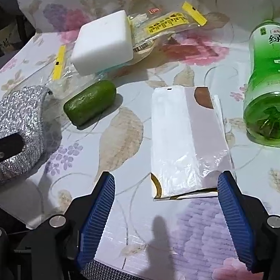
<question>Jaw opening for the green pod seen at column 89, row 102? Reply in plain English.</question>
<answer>The true width of the green pod seen at column 89, row 102 is 3.3 cm.</answer>
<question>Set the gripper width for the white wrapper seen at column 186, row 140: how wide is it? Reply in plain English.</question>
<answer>The white wrapper seen at column 186, row 140 measures 7.1 cm across.</answer>
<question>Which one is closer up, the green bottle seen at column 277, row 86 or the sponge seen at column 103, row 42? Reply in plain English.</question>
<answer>Comparing the green bottle seen at column 277, row 86 and the sponge seen at column 103, row 42, the smaller distance from the camera belongs to the green bottle.</answer>
